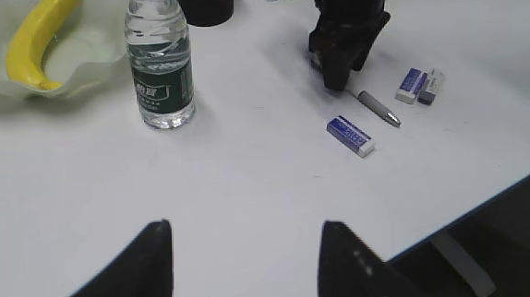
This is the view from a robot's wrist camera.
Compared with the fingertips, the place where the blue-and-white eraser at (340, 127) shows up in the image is higher.
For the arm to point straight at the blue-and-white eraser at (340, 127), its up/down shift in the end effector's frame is 9 cm down.
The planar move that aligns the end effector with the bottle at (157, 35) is 7 cm to the left and 1 cm up.
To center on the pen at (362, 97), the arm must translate right.
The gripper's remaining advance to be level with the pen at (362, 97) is 39 cm.
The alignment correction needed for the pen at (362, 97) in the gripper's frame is 14 cm to the right and 7 cm down.
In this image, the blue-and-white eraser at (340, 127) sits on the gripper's right.
